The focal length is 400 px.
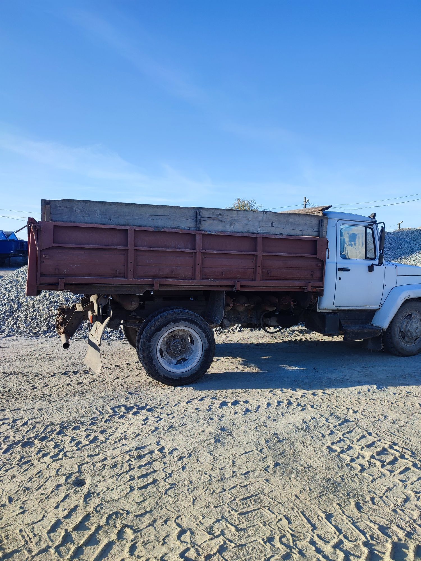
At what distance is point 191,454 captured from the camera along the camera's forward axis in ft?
12.0

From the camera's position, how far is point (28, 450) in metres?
3.68

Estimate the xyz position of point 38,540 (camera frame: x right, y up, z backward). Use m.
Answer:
(-1.09, -1.65, -2.55)

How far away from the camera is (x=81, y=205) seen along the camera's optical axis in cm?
546

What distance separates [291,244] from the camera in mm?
6402

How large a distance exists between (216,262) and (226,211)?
0.80 metres

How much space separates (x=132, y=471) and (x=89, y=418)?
1.33 m

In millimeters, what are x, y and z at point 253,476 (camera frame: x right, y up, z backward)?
(352, -1611, -3307)

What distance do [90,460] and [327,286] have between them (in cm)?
476

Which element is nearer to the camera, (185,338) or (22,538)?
(22,538)

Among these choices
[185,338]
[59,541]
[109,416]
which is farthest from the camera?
[185,338]

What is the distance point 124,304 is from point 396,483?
13.4 feet

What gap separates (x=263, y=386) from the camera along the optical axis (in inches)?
224

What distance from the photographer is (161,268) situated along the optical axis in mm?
5754

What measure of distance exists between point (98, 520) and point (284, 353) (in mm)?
5639

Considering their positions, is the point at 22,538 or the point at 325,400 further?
the point at 325,400

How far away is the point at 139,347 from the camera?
18.7 ft

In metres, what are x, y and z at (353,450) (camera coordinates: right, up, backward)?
(1.34, -1.59, -3.78)

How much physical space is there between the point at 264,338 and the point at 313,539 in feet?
22.5

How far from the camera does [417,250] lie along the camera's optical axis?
3638 centimetres

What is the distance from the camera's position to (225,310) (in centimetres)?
683

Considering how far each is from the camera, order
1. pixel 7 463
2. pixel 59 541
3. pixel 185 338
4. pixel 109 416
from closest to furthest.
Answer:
pixel 59 541 → pixel 7 463 → pixel 109 416 → pixel 185 338

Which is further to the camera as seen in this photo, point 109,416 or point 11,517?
point 109,416
